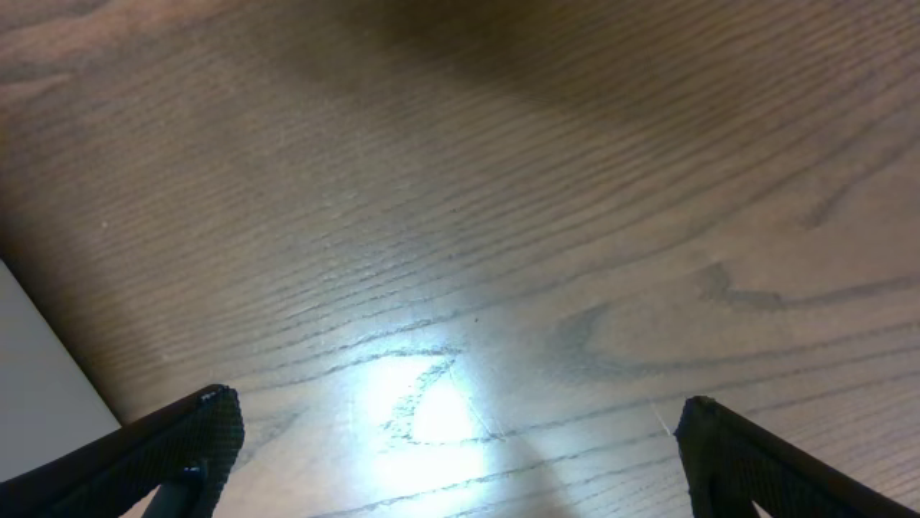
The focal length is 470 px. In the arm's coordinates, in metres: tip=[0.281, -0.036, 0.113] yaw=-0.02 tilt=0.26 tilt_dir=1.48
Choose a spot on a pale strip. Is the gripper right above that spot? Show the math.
Pale strip: pixel (35, 389)
Spot straight below the gripper: (451, 285)
Gap right in the picture: about -0.176 m
Gap up in the picture: about -0.040 m
Picture right, in the arm's axes = (cos(yaw), sin(yaw)) = (cos(-0.02), sin(-0.02)) = (1.000, -0.020)
Picture up, in the arm's axes = (-sin(yaw), cos(yaw)) = (0.020, 1.000)
Move = gap right * picture right + gap up * picture up = -0.176 * (1.000, -0.020) + (-0.040) * (0.020, 1.000) = (-0.177, -0.036) m
Goal = tip + move = (0.281, -0.036) + (-0.177, -0.036) = (0.104, -0.072) m
Distance to move = sqrt((-0.177)^2 + (-0.036)^2) = 0.181 m
Lined up (within 0.02 m)? 0.181 >= 0.02, so no
